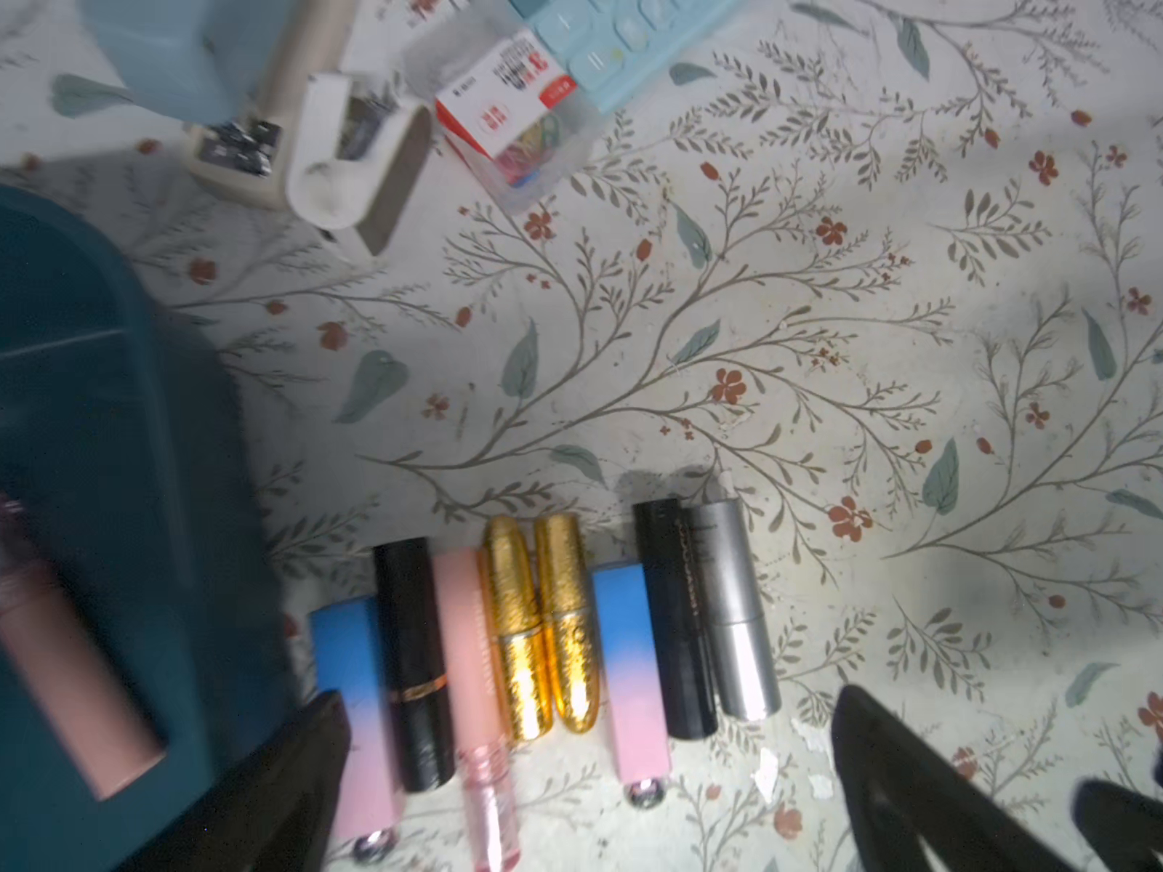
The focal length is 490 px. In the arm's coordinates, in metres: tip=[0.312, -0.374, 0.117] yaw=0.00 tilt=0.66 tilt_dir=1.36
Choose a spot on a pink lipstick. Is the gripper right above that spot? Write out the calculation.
Pink lipstick: pixel (47, 649)
Where the gripper would land: (549, 627)
Gap right in the picture: about -0.163 m
Gap up in the picture: about -0.002 m
Picture right, in the arm's axes = (cos(yaw), sin(yaw)) = (cos(0.00), sin(0.00)) = (1.000, 0.000)
Picture up, in the arm's axes = (-sin(yaw), cos(yaw)) = (0.000, 1.000)
Move = gap right * picture right + gap up * picture up = -0.163 * (1.000, 0.000) + (-0.002) * (0.000, 1.000) = (-0.163, -0.002) m
New position = tip + move = (0.312, -0.374) + (-0.163, -0.002) = (0.149, -0.376) m
Distance to move = sqrt((-0.163)^2 + (-0.002)^2) = 0.163 m
Lined up (within 0.02 m)? 0.163 >= 0.02, so no
